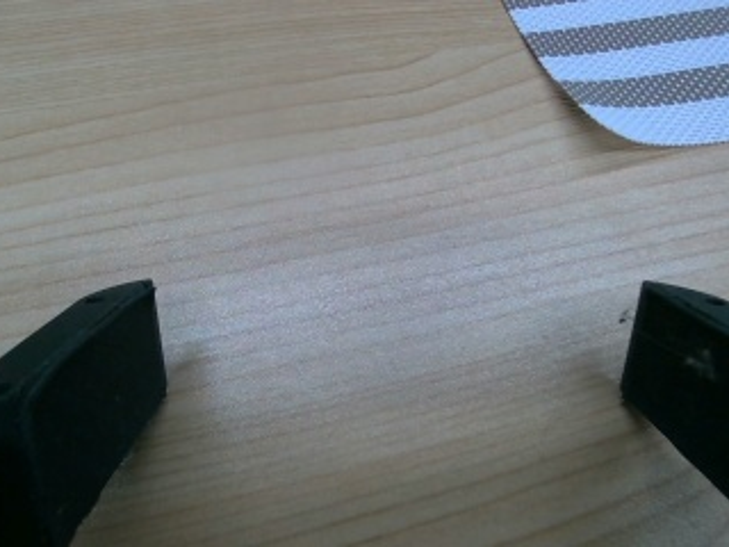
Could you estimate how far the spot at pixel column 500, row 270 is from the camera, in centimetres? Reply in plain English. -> The depth at the spot at pixel column 500, row 270 is 11.1 centimetres.
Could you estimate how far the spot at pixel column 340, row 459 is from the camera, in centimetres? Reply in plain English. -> The depth at the spot at pixel column 340, row 459 is 9.2 centimetres.
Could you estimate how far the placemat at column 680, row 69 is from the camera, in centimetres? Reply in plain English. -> The depth at the placemat at column 680, row 69 is 14.0 centimetres.
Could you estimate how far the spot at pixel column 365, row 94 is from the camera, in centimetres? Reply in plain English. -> The depth at the spot at pixel column 365, row 94 is 13.3 centimetres.
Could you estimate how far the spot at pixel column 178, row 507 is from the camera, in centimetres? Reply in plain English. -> The depth at the spot at pixel column 178, row 507 is 8.7 centimetres.
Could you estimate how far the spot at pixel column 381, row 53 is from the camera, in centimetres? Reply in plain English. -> The depth at the spot at pixel column 381, row 53 is 14.1 centimetres.
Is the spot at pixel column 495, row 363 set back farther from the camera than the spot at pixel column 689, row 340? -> yes
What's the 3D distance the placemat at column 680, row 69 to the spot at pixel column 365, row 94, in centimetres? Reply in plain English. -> The spot at pixel column 365, row 94 lies at a distance from the placemat at column 680, row 69 of about 8.8 centimetres.
